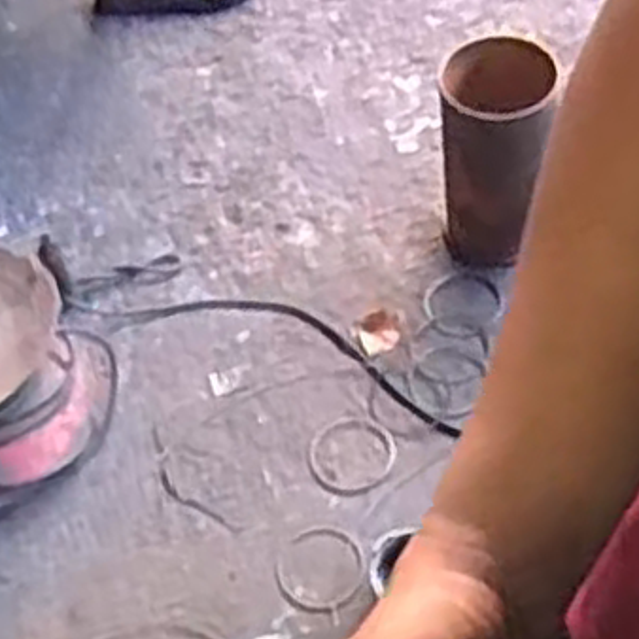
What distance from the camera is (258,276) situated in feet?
5.73

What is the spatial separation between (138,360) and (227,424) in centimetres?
15.2

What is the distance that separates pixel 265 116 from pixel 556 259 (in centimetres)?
149.5

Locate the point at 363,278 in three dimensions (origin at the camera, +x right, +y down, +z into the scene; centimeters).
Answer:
(5.8, -5.3, 171.6)

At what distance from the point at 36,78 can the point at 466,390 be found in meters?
0.86

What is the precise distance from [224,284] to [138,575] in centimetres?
42.1

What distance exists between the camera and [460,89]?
1.56m

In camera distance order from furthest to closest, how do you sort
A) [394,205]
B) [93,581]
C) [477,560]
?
[394,205] > [93,581] > [477,560]

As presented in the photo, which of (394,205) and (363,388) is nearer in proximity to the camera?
(363,388)

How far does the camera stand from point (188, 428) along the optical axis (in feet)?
5.30

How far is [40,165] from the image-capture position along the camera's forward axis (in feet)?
6.19

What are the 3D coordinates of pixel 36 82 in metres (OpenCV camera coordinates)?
(-0.428, -0.359, 2.007)

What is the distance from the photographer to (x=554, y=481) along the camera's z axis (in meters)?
0.46

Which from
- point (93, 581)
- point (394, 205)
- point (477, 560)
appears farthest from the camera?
point (394, 205)

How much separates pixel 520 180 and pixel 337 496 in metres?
0.44

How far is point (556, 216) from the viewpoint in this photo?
17.59 inches

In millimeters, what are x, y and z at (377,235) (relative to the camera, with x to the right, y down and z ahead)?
(77, -112, 1756)

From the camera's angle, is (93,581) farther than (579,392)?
Yes

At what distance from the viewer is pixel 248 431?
1599mm

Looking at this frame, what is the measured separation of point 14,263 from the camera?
1590 millimetres

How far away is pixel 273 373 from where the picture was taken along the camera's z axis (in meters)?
1.65

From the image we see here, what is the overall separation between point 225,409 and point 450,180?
0.39 metres
